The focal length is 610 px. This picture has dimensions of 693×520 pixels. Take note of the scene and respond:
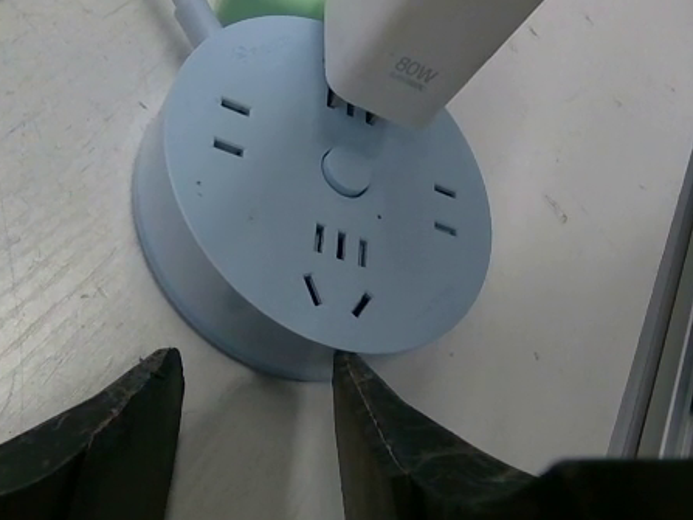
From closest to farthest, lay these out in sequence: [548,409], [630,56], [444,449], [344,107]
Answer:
[444,449] → [344,107] → [548,409] → [630,56]

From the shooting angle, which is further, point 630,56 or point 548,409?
point 630,56

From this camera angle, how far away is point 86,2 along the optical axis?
0.177m

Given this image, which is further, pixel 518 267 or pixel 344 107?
pixel 518 267

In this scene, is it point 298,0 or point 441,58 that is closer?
point 441,58

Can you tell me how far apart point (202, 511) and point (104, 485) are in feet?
0.197

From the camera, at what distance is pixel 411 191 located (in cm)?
17.4

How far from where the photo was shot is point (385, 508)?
0.252ft

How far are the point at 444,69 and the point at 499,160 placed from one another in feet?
0.380

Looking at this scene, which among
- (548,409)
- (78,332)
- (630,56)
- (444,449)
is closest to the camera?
(444,449)

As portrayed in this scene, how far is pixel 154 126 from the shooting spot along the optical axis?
0.151 m

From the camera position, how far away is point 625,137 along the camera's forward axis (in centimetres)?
31.1

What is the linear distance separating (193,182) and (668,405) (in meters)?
0.209

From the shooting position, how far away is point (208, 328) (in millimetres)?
152

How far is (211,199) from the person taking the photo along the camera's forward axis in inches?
5.54

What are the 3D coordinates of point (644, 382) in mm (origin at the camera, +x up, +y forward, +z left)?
(-48, 247, -115)

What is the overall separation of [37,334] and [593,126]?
0.849 feet

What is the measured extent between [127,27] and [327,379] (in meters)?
0.121

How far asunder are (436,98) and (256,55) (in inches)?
1.95

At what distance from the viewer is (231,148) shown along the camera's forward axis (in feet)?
0.493

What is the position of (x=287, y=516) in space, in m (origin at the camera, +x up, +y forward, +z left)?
(-0.065, 0.150, 0.015)

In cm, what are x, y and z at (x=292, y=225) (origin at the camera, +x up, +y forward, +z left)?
(0.8, 15.0, 1.4)

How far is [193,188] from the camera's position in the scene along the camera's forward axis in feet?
0.457
